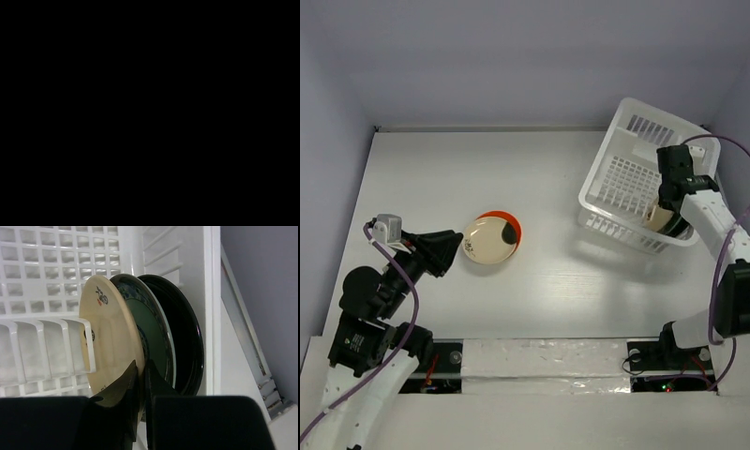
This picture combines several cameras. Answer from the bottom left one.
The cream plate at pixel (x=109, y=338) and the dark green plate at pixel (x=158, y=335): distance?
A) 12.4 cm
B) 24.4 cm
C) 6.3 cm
C
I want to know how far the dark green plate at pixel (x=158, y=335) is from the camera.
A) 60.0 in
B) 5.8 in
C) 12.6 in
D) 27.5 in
B
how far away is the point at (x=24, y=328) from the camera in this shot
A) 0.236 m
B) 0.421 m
A
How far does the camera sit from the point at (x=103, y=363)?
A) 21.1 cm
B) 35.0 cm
A
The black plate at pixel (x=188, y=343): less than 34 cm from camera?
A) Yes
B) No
A
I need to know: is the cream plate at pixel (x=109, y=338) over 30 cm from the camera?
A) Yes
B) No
B
